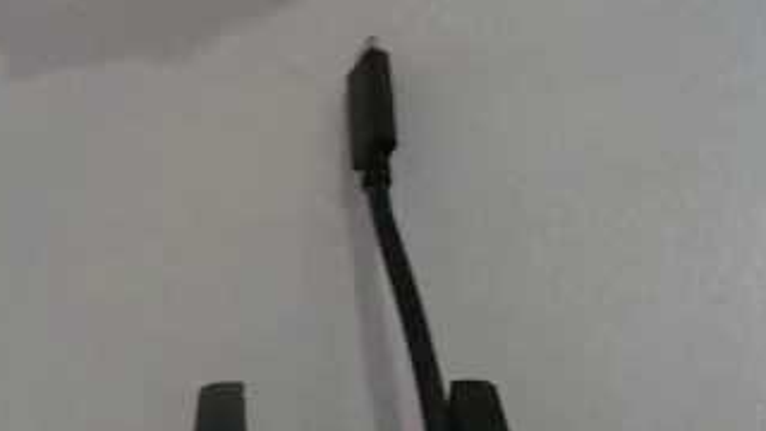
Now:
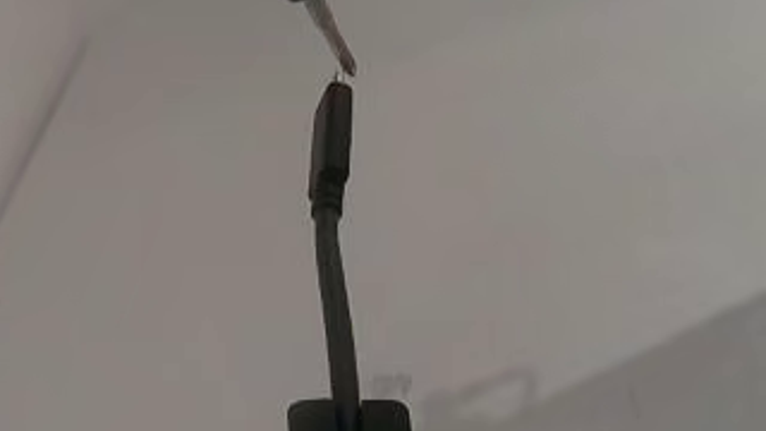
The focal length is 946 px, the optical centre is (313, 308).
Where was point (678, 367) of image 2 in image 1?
out of view
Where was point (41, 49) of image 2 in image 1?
out of view
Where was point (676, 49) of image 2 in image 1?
out of view
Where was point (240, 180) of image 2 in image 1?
out of view
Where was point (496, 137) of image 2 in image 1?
out of view
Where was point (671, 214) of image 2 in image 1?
out of view
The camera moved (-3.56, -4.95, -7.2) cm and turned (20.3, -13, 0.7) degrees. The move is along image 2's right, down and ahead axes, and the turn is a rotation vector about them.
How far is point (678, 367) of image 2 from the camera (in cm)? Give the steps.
Same point in image 1: out of view, so can't triangulate
Estimated depth ≈ 34.2 cm
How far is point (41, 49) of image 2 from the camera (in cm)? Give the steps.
Same point in image 1: out of view, so can't triangulate
Estimated depth ≈ 74.3 cm
